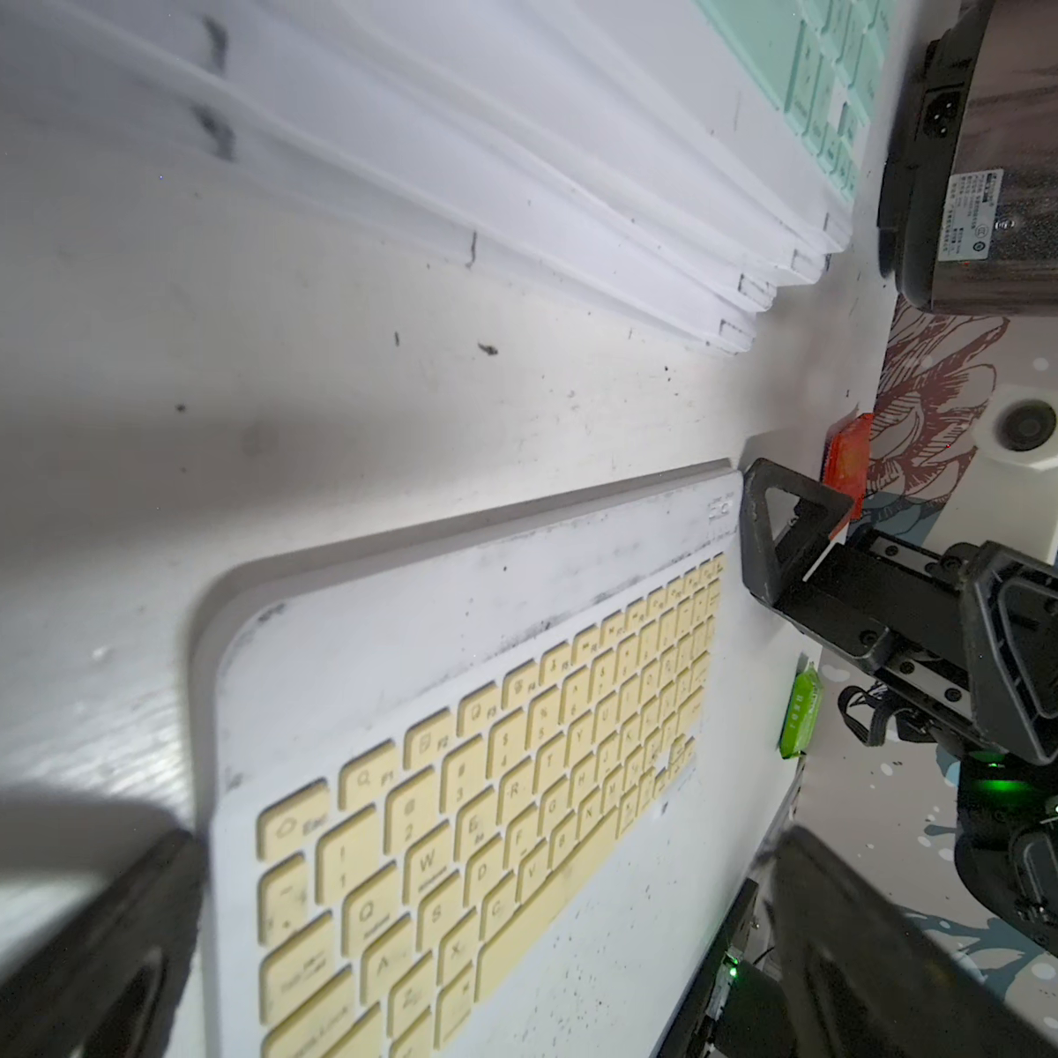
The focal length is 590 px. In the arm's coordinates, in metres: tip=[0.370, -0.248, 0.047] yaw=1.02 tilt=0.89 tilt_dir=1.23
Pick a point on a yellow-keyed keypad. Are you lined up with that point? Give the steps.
Yellow-keyed keypad: at (423, 865)
Spot straight below the gripper: (345, 756)
Gap right in the image ≈ 0.019 m
Gap up in the image ≈ -0.040 m
Image right, in the arm's axes = (cos(yaw), sin(yaw)) = (cos(1.02), sin(1.02)) = (0.523, 0.852)
Image up, in the arm's axes = (-sin(yaw), cos(yaw)) = (-0.852, 0.523)
Move = gap right · image right + gap up · image up = 0.019 · (0.523, 0.852) + (-0.040) · (-0.852, 0.523) = (0.044, -0.005) m
Target = tip + move = (0.370, -0.248) + (0.044, -0.005) = (0.414, -0.253) m
Distance to move = √(0.044² + (-0.005)²) = 0.044 m
Lined up (within 0.02 m)? 0.044 ≥ 0.02, so no
